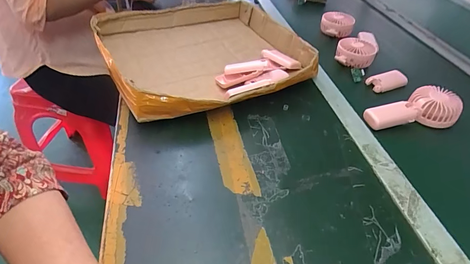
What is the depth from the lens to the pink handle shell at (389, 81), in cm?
66.5
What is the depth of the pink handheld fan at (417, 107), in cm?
55.7
